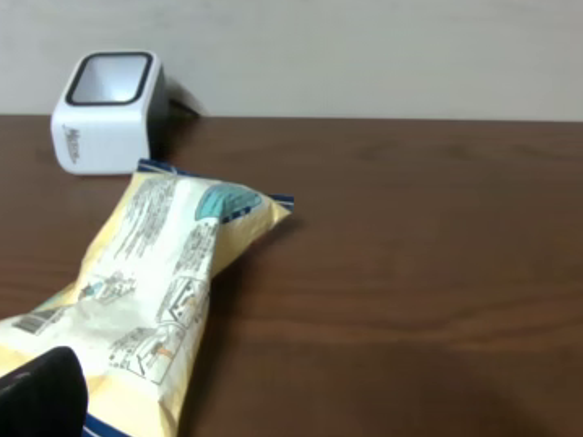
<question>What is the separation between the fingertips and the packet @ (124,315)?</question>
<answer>Around 8.8 in</answer>
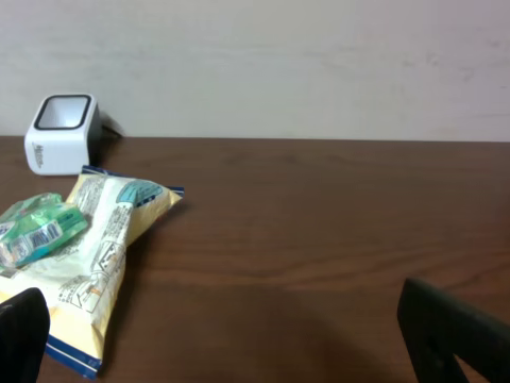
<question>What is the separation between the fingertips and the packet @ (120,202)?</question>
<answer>Around 9.8 in</answer>
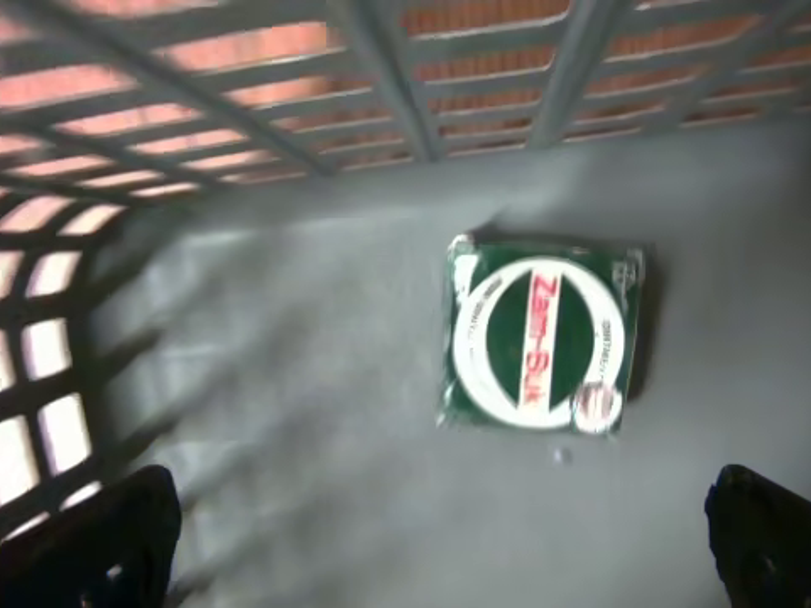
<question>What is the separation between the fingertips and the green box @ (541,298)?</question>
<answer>Around 3.7 in</answer>
